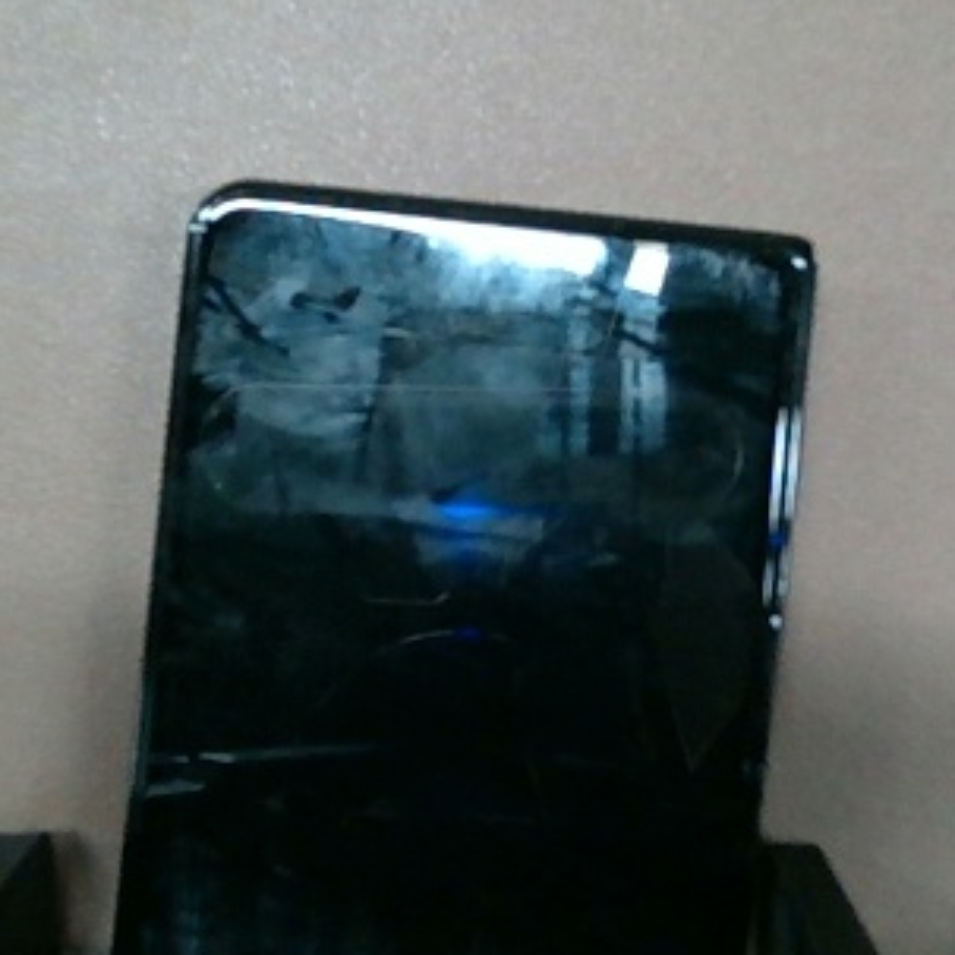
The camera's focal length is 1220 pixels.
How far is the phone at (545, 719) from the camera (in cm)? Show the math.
True size ≈ 6.9 cm
Opposite edges: (147, 676), (765, 743)
Apparent size = √((765 − 147)² + (743 − 676)²) = 622 px
Depth = focal length × true size / apparent size = 1220 × 6.9 / 622 = 13.5 cm
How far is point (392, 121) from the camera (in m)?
0.147
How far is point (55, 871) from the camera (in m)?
0.148
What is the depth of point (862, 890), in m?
0.148
